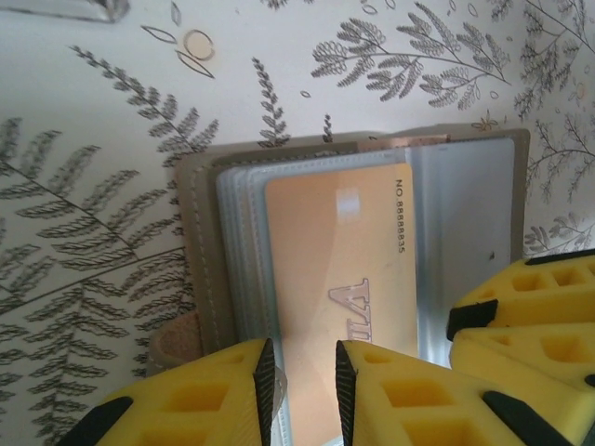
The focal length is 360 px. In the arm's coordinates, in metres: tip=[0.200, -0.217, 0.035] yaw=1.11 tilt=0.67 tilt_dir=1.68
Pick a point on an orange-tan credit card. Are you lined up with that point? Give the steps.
Orange-tan credit card: at (335, 242)
Spot straight below the gripper: (284, 340)
Error right in the image ≈ 0.017 m
Error up in the image ≈ 0.027 m
Image right, in the arm's axes = (cos(yaw), sin(yaw)) = (cos(1.11), sin(1.11)) = (0.445, 0.896)
Image up, in the arm's axes = (-sin(yaw), cos(yaw)) = (-0.896, 0.445)
Move = error right * image right + error up * image up = 0.017 * (0.445, 0.896) + 0.027 * (-0.896, 0.445) = (-0.017, 0.027) m
Target = tip + move = (0.200, -0.217) + (-0.017, 0.027) = (0.183, -0.190) m
Length of the move = sqrt((-0.017)^2 + 0.027^2) = 0.032 m
Lined up (within 0.02 m)? 0.032 >= 0.02, so no
